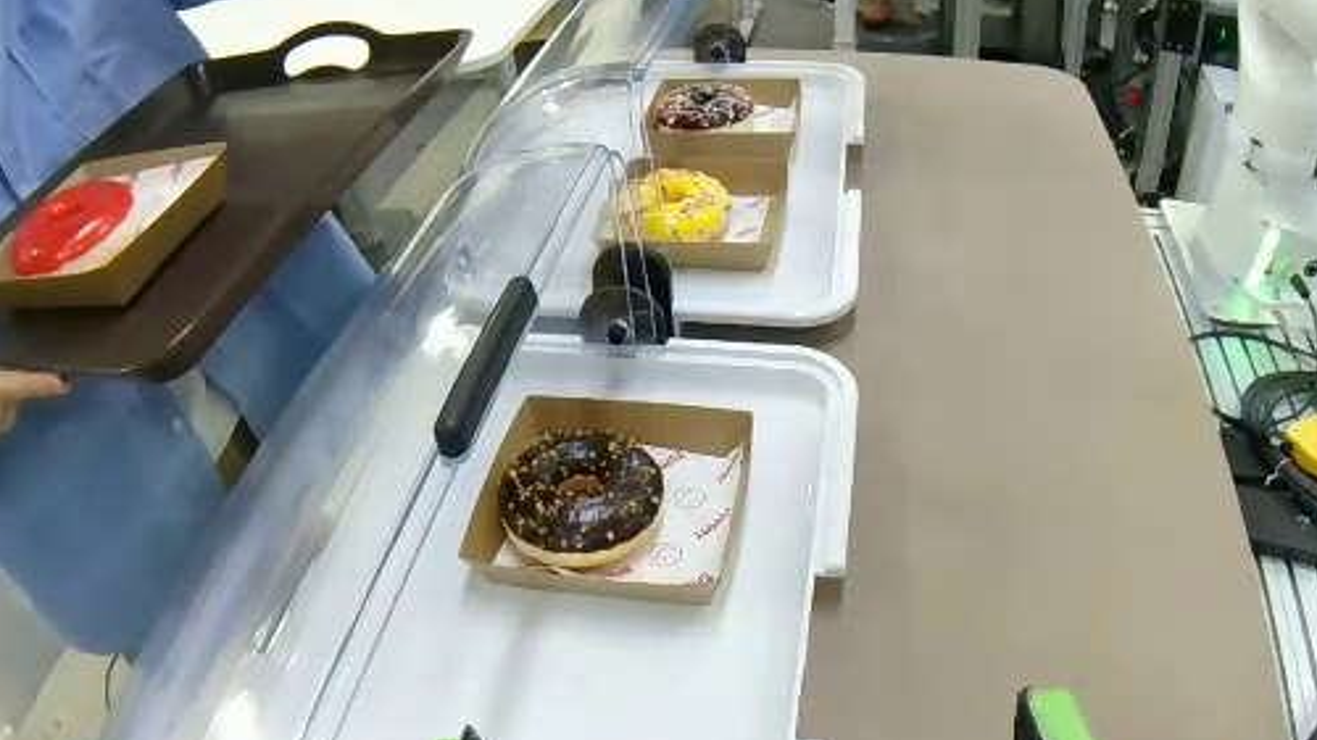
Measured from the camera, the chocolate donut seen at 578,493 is 54.2 centimeters away.
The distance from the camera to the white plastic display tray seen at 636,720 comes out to 45.4 centimeters.
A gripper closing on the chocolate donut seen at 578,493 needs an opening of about 9.5 centimeters.
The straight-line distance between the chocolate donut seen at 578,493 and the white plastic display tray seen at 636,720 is 14.3 centimeters.
